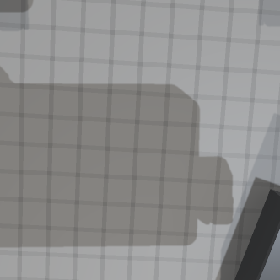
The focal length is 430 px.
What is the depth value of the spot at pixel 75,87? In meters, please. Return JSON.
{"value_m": 0.177}

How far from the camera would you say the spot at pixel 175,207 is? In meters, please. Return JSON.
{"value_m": 0.182}

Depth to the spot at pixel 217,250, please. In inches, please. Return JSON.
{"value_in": 7.2}

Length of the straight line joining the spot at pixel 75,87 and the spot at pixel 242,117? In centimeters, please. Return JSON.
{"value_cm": 7.0}

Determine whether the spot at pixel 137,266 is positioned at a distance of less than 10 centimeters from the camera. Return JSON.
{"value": false}

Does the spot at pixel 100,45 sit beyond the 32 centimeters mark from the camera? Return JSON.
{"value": false}

